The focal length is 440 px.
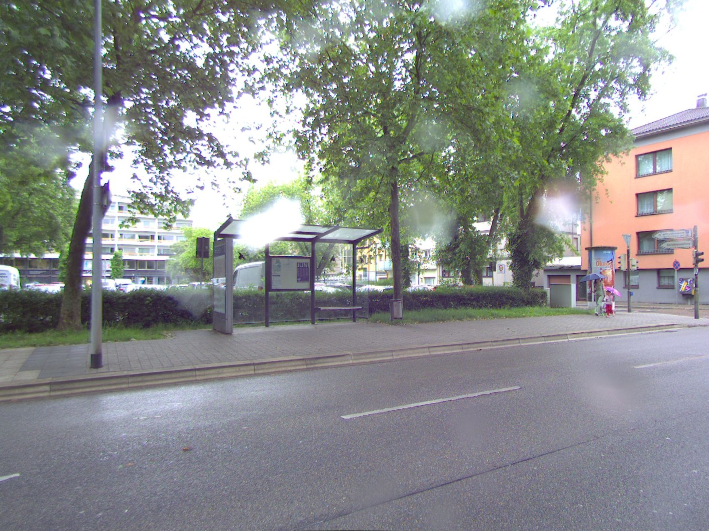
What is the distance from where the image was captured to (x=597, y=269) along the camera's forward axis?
72.5 ft

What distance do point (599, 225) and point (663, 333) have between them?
25.1 meters

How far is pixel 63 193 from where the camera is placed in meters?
49.1

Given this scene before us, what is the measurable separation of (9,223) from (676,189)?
63.3 metres

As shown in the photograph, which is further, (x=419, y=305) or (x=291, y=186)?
(x=291, y=186)

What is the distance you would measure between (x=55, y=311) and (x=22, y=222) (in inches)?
1899

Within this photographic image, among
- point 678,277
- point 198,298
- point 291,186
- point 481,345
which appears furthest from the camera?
point 291,186

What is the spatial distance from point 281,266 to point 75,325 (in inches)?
214

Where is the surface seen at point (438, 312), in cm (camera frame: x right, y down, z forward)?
(284, 153, 1487)

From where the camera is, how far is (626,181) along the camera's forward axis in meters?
33.2

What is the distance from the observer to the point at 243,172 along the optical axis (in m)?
13.9

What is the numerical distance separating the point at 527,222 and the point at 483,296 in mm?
4287

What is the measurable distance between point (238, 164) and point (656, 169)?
31.5 metres

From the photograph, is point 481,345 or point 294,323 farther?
point 294,323

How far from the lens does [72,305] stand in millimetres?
10786

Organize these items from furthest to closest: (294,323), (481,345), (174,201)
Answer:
1. (174,201)
2. (294,323)
3. (481,345)

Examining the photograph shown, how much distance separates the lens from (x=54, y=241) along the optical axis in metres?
54.4

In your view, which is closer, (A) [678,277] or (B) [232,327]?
(B) [232,327]

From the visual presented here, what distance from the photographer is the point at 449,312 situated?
49.4 feet

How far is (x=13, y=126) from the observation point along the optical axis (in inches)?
281

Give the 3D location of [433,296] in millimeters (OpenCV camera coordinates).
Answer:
(3382, 1291, 18735)

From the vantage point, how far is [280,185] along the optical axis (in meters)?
40.9

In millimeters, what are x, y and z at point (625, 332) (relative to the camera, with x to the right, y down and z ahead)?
(7848, 1878, 12679)
